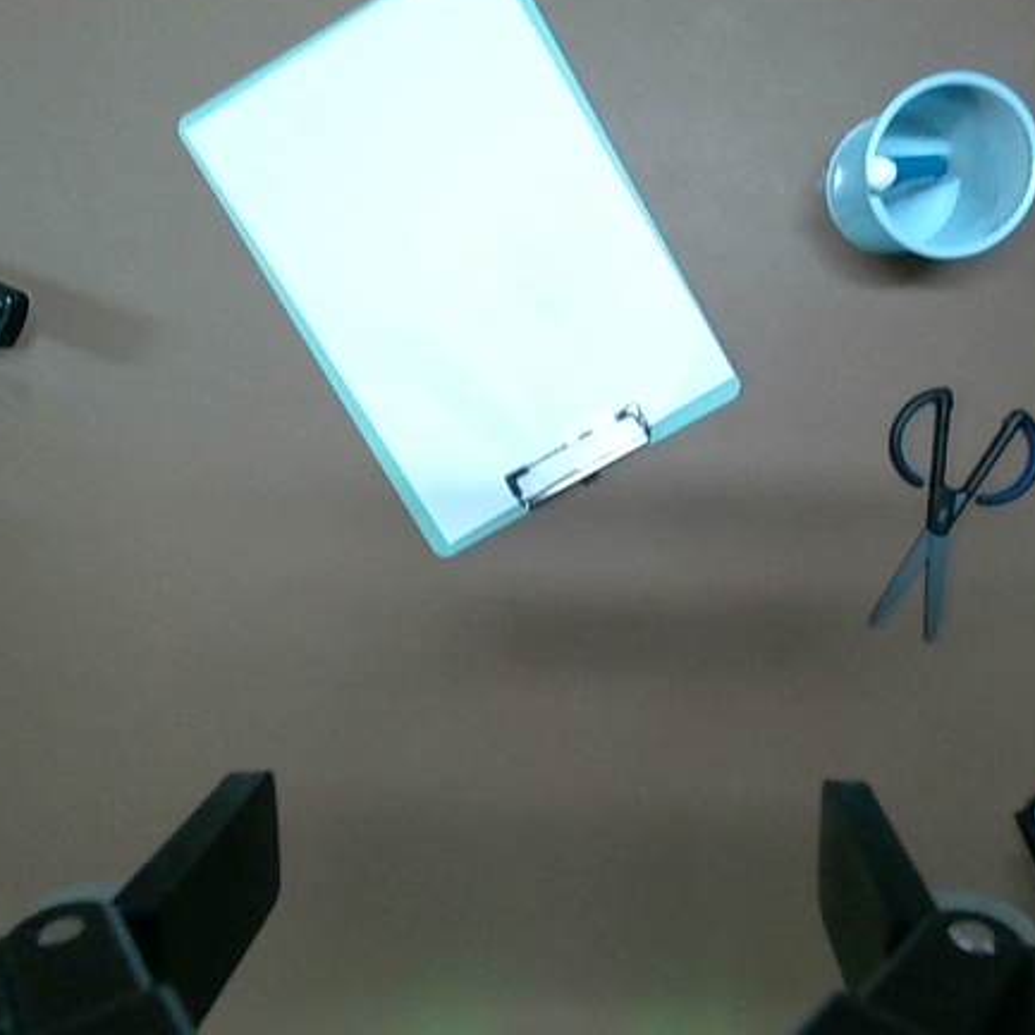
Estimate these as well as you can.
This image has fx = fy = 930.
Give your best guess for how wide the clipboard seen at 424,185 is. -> approximately 22.1 cm
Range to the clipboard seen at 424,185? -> approximately 55.6 cm
